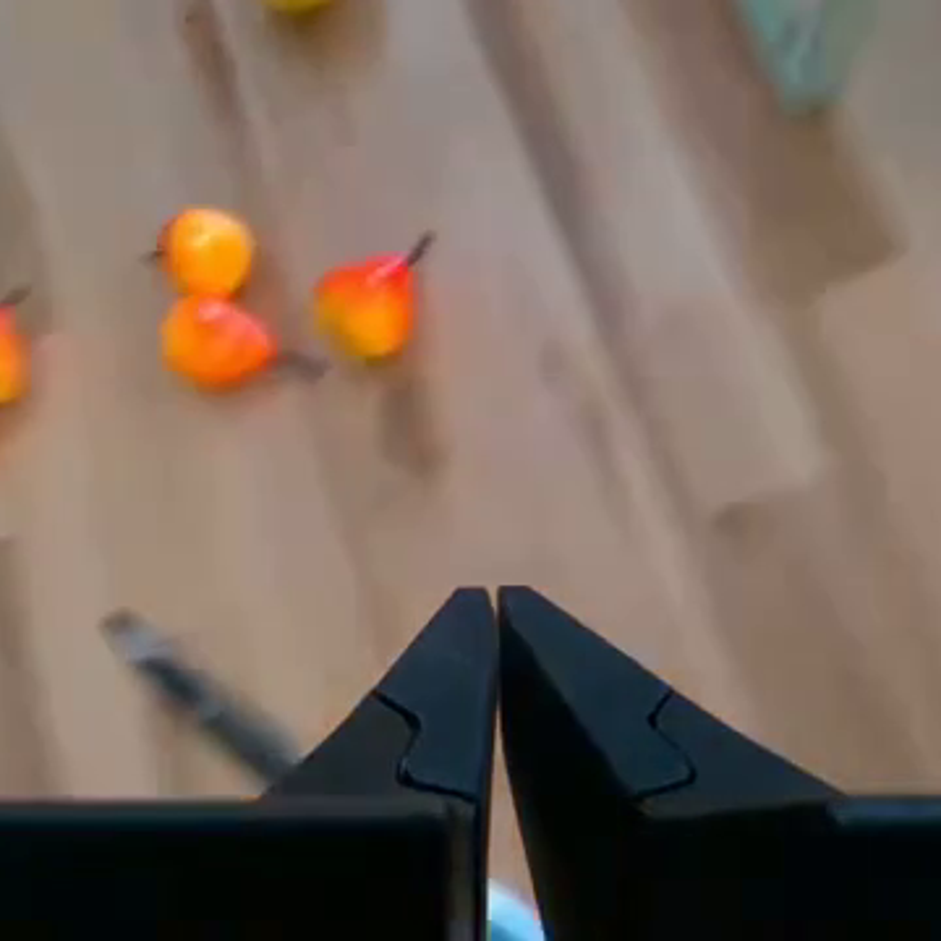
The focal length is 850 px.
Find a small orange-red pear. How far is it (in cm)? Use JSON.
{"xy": [364, 291], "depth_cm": 25.3}
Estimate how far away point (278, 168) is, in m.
0.30
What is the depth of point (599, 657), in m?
0.08
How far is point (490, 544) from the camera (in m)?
0.25
